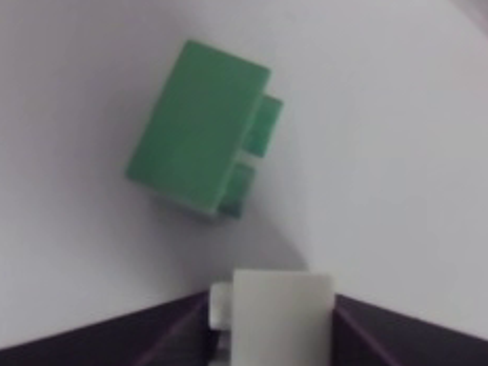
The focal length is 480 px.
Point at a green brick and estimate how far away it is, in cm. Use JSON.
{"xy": [205, 131], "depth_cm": 9.1}
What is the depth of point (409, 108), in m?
0.13
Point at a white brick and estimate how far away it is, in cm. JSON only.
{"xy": [278, 346], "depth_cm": 8.8}
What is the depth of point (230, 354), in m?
0.10
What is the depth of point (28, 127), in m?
0.12
